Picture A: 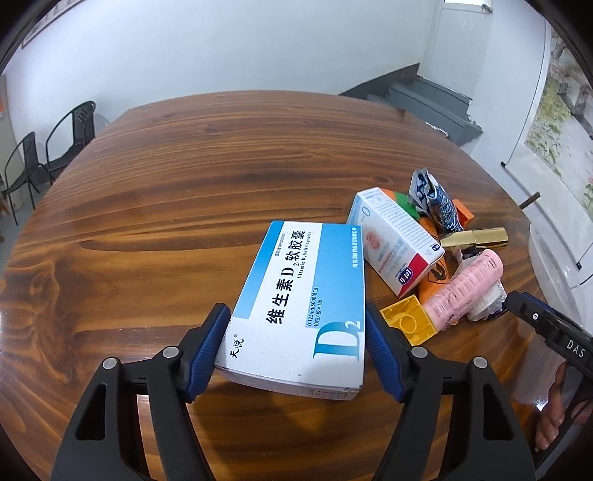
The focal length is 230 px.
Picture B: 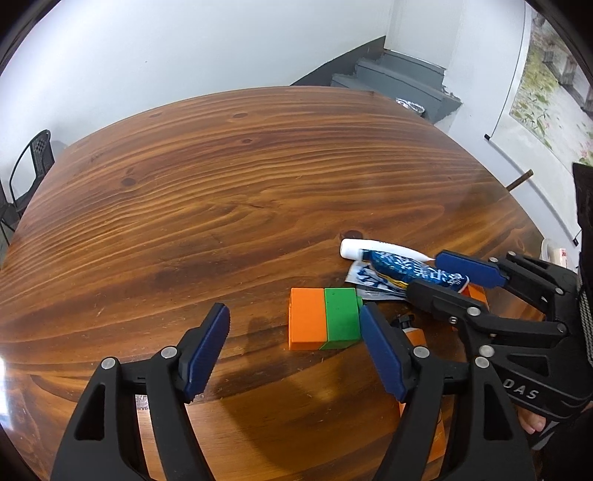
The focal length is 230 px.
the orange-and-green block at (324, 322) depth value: 11.7 cm
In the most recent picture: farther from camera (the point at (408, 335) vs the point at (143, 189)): the point at (143, 189)
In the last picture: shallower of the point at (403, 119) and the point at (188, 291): the point at (188, 291)
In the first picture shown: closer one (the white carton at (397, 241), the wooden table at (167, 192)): the white carton
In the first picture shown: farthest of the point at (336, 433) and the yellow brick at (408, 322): the yellow brick at (408, 322)
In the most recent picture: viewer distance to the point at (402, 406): 10.7 cm
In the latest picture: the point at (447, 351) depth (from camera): 13.2 cm
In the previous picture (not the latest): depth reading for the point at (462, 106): 106.6 cm
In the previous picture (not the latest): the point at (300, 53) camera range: 123.8 cm
